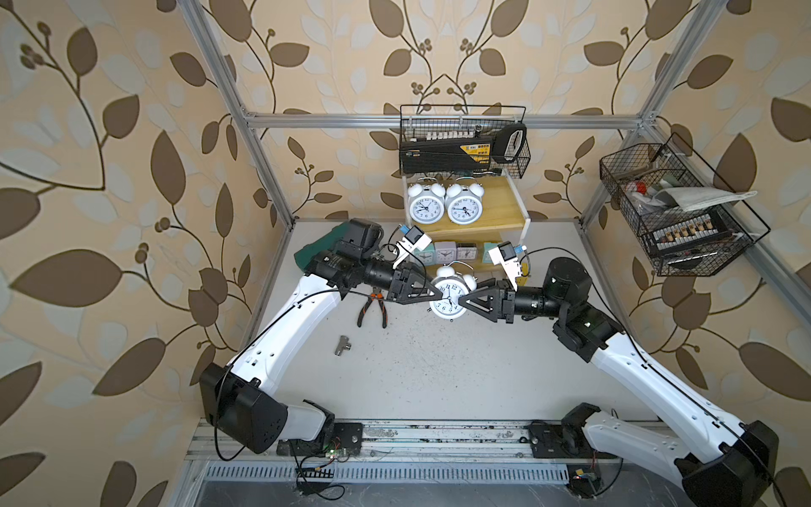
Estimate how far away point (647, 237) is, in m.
0.744
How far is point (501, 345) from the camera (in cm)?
91.1
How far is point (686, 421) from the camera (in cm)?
42.1
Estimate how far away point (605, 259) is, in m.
1.164
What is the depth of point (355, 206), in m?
1.216
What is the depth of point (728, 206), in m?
0.679
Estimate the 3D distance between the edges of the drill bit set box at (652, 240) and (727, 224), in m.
0.131
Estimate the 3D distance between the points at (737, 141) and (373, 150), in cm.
91.3
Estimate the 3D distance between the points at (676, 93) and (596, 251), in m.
0.552
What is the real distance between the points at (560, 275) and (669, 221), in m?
0.411
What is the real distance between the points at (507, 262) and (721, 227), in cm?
47.5
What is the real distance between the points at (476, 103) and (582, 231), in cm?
68.3
